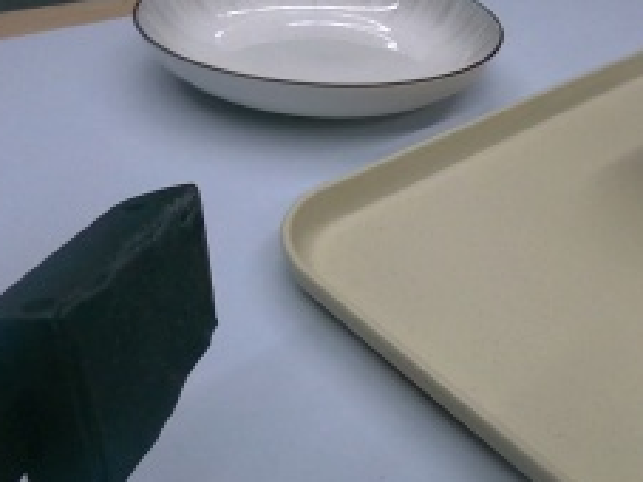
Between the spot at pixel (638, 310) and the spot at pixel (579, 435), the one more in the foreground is the spot at pixel (579, 435).
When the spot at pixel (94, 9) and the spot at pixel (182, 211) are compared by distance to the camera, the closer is the spot at pixel (182, 211).
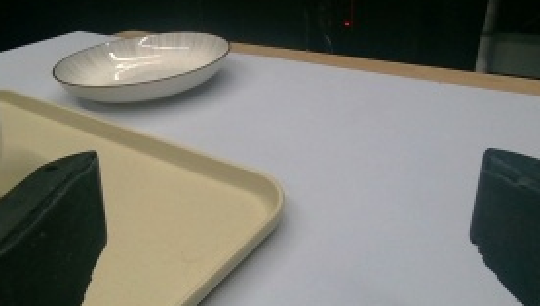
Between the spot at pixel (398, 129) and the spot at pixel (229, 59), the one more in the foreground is the spot at pixel (398, 129).
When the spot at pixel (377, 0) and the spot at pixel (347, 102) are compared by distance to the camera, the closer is the spot at pixel (347, 102).
